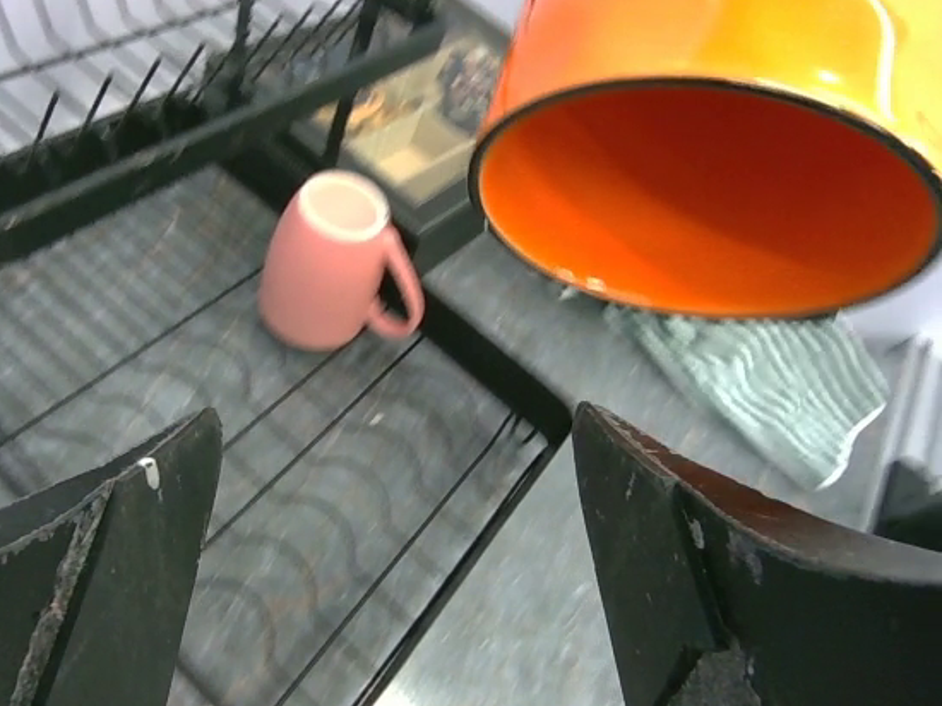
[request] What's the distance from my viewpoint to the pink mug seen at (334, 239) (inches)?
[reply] 16.1
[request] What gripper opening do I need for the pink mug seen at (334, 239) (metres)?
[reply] 0.097
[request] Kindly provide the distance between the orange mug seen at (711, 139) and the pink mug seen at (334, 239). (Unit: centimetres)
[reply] 26.9
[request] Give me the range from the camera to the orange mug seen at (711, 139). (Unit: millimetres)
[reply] 169
